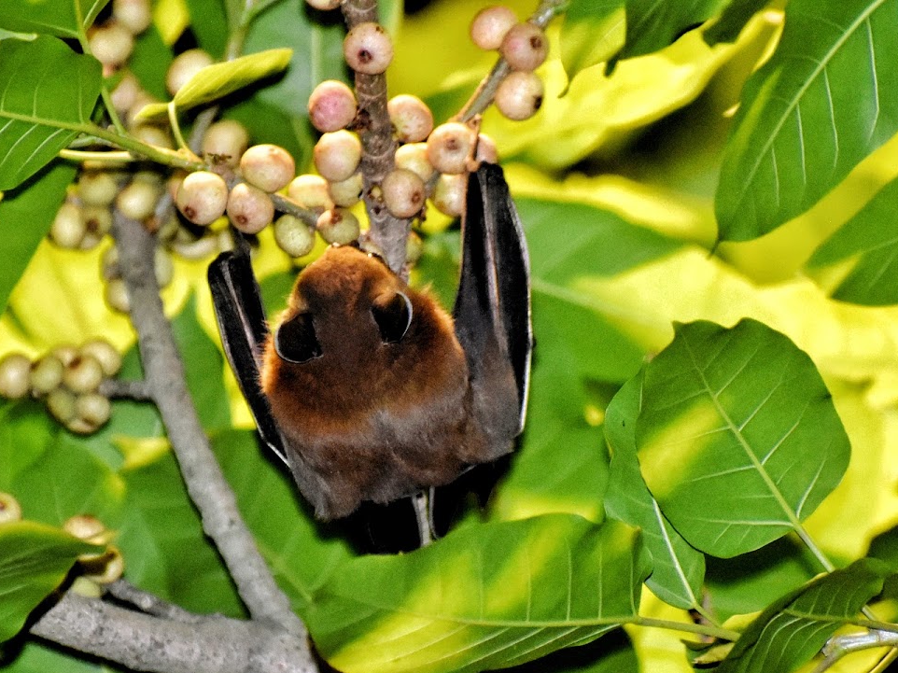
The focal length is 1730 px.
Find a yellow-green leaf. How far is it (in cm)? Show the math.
Position in the image: (221, 80)
Edge pixels: (135, 118), (290, 51)
Apparent span = √((290 − 135)² + (118 − 51)²) = 169 px
Actual span ≈ 4.4 cm
Depth = focal length × actual span / apparent span = 1730 × 4.4 / 169 = 45.0 cm
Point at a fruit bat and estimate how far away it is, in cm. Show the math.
Position in the image: (386, 362)
Edge pixels: (255, 419), (527, 298)
Apparent span = √((527 − 255)² + (419 − 298)²) = 298 px
Actual span ≈ 8.4 cm
Depth = focal length × actual span / apparent span = 1730 × 8.4 / 298 = 48.8 cm
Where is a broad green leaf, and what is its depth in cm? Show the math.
Position in the image: (479, 598)
Edge pixels: (315, 635), (644, 565)
Apparent span = √((644 − 315)² + (635 − 565)²) = 336 px
Actual span ≈ 8.2 cm
Depth = focal length × actual span / apparent span = 1730 × 8.2 / 336 = 42.2 cm
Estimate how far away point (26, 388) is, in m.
0.56
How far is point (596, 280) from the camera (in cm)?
54.3
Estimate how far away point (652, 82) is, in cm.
57.4
